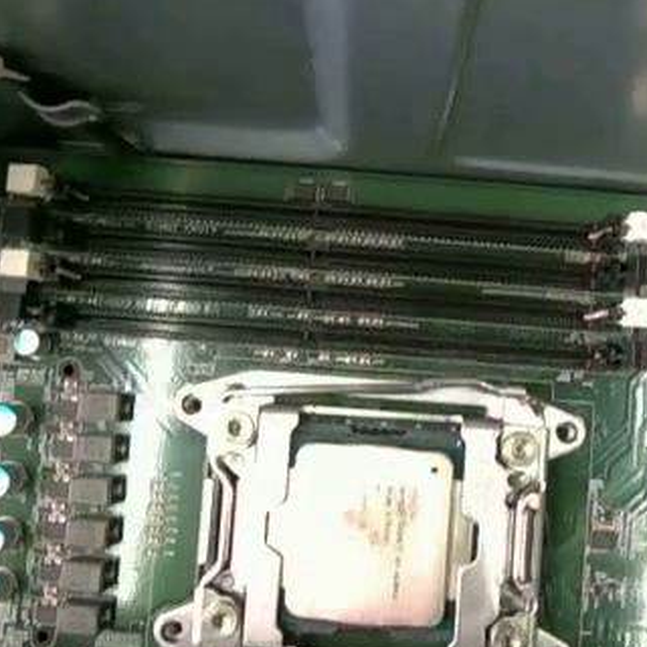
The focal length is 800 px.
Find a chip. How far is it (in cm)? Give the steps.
Pixel: (360, 532)
Opposite edges: (269, 531), (449, 539)
Apparent span = √((449 − 269)² + (539 − 531)²) = 180 px
True span ≈ 4.3 cm
Depth = focal length × true span / apparent span = 800 × 4.3 / 180 = 19.1 cm
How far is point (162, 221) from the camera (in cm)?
20.2
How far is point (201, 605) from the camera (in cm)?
19.3
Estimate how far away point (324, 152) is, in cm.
20.1
